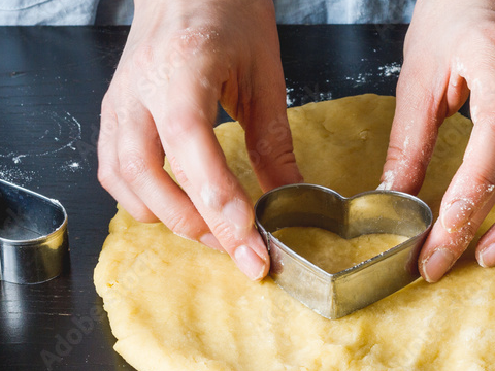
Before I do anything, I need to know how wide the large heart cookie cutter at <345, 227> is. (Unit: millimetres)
69 mm
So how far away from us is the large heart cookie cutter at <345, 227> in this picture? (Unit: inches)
22.4 in
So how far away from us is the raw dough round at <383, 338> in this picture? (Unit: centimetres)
51.7 cm
